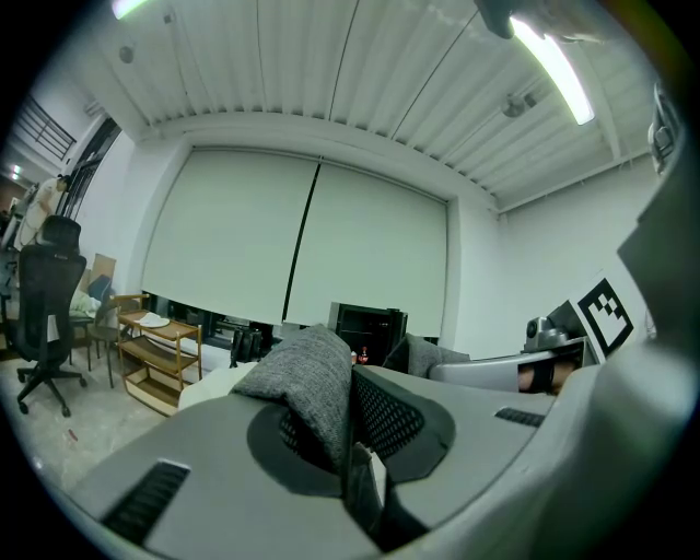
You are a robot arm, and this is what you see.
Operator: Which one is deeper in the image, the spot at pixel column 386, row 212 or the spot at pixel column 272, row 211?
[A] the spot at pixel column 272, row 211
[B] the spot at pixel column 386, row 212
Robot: [B]
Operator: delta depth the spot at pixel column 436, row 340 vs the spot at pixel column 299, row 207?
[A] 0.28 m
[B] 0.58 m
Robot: [A]
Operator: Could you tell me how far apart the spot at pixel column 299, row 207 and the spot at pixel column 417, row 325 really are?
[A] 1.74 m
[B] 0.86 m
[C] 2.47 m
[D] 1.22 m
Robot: [A]
